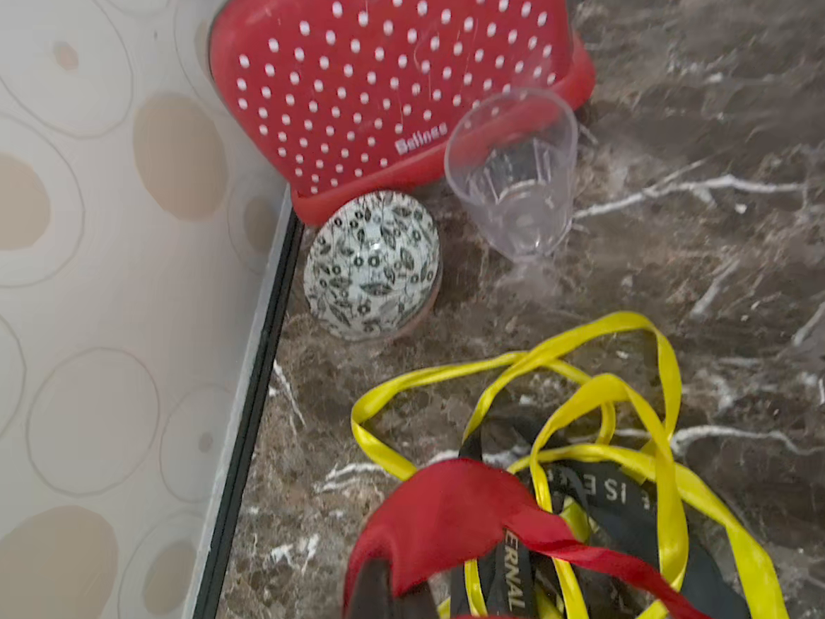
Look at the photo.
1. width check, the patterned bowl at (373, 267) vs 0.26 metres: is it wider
No
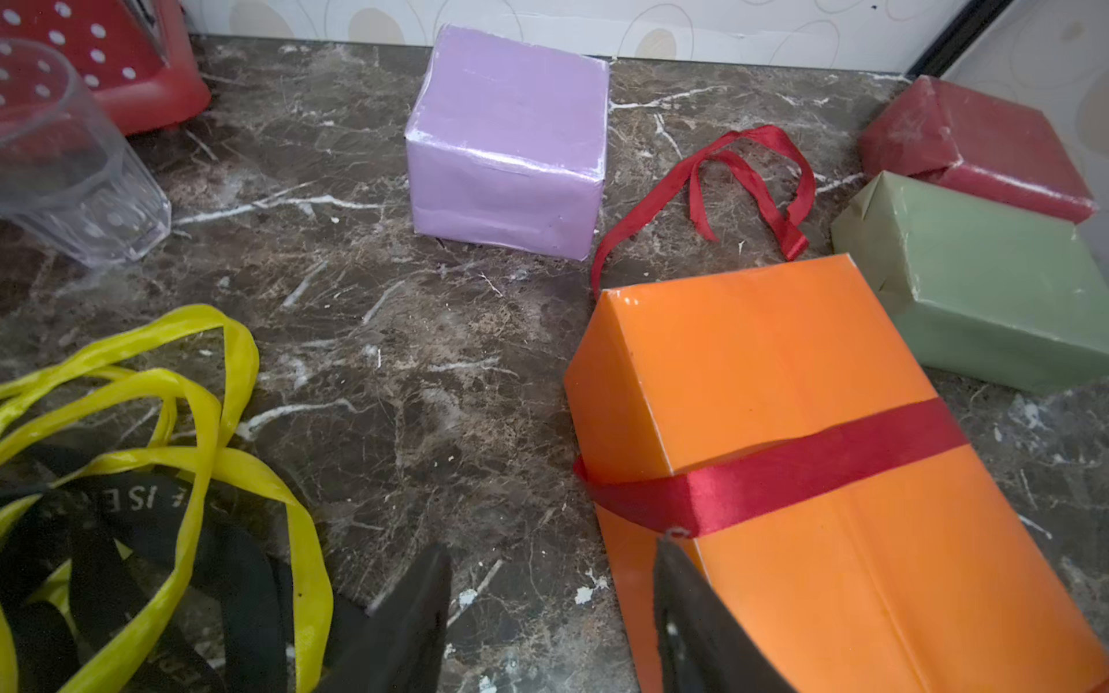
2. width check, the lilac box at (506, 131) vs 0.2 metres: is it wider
No
